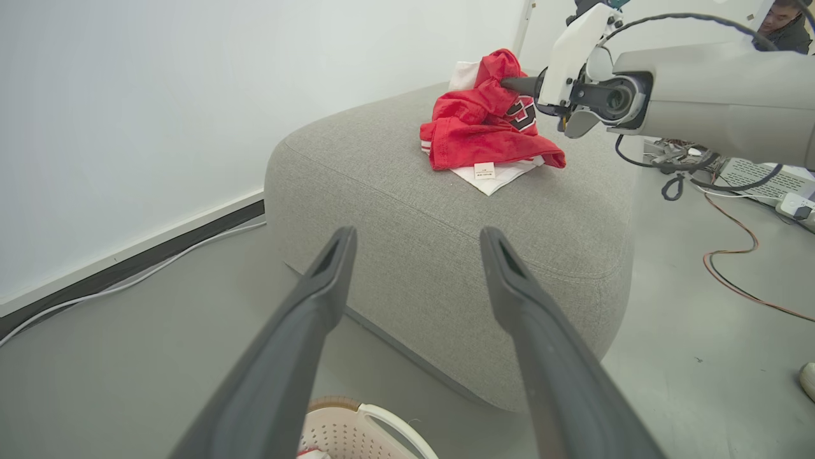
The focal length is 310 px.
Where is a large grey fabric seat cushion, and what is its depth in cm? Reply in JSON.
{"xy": [352, 176], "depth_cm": 40.9}
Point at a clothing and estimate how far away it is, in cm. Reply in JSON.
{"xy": [482, 129], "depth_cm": 39.7}
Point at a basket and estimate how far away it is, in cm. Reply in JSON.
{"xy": [344, 432], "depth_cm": 36.1}
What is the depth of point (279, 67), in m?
0.667
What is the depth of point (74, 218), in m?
0.489
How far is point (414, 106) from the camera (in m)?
0.570
